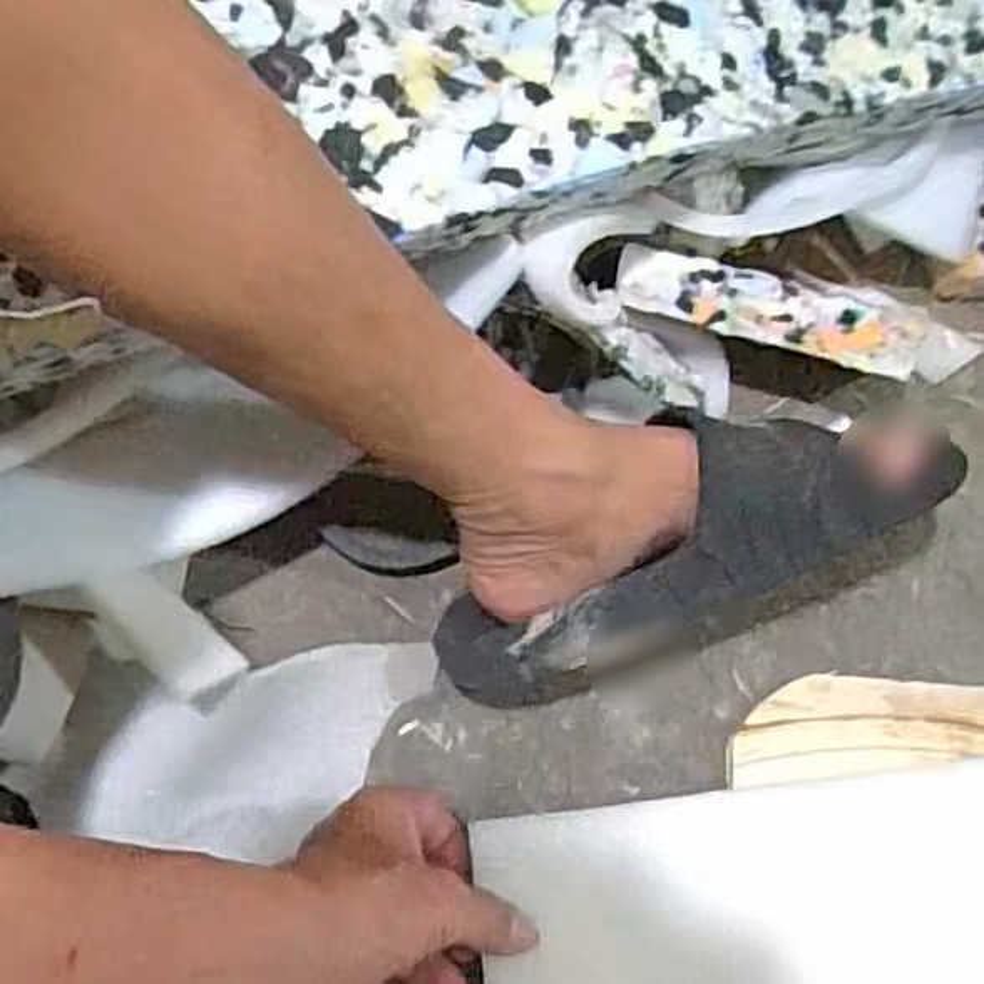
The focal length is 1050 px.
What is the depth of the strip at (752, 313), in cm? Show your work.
Endpoints: (618, 266), (921, 345)
Physical size ≈ 16.5 cm
Size in pixels = √((921 − 618)² + (345 − 266)²) = 313 px
Distance = focal length × physical size / size in pixels = 1050 × 16.5 / 313 = 55.4 cm
